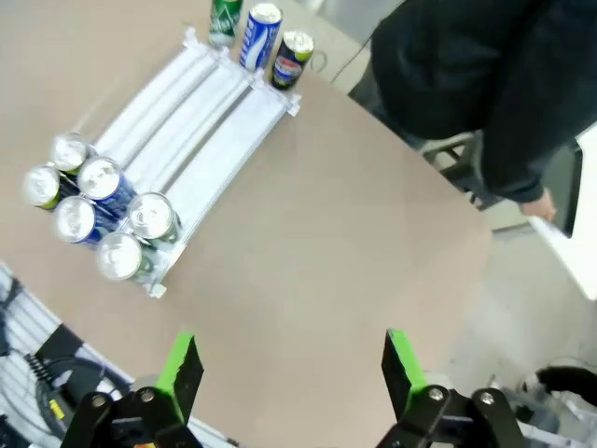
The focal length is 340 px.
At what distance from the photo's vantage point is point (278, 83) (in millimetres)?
532

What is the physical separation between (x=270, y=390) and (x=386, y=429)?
234 millimetres

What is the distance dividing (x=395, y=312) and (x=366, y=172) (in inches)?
9.68

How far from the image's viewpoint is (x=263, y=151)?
525mm

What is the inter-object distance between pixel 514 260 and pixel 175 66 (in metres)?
2.173

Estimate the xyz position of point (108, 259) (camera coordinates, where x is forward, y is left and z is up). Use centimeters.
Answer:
(31.6, 20.0, -3.1)

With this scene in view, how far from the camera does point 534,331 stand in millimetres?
1877

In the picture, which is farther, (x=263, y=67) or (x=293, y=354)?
(x=263, y=67)

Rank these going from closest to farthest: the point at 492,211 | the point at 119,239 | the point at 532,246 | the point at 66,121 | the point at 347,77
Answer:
the point at 119,239, the point at 66,121, the point at 347,77, the point at 492,211, the point at 532,246

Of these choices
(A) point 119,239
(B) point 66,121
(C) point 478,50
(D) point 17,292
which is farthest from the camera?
(D) point 17,292

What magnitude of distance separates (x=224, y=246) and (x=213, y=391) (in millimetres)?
220

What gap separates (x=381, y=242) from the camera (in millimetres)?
559

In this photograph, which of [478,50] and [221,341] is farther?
[221,341]

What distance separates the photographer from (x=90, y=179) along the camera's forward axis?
0.321 metres

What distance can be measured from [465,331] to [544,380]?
915 millimetres

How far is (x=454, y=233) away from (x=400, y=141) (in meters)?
0.206

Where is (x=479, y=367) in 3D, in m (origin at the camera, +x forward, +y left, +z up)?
(1.731, -1.101, -0.830)

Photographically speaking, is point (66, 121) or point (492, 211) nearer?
point (66, 121)

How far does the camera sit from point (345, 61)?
1674 mm

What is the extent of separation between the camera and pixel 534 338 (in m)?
1.871

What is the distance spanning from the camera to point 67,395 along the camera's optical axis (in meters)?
0.487

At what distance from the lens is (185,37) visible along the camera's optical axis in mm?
518

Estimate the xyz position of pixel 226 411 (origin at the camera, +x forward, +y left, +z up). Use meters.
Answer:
(0.455, 0.111, -0.274)
